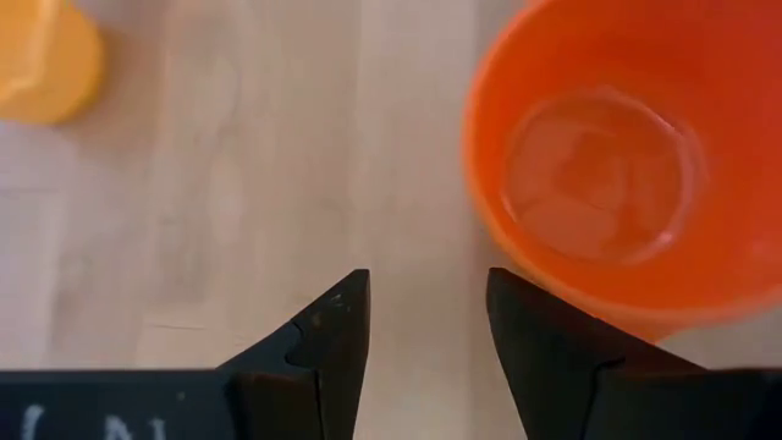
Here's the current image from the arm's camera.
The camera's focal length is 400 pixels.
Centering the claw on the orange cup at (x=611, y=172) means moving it 6 centimeters right and 3 centimeters up.
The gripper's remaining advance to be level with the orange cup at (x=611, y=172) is 3 centimeters.
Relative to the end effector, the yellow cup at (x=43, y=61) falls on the left.
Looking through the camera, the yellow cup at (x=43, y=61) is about 16 centimeters away.
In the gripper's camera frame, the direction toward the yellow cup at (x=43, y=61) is up.
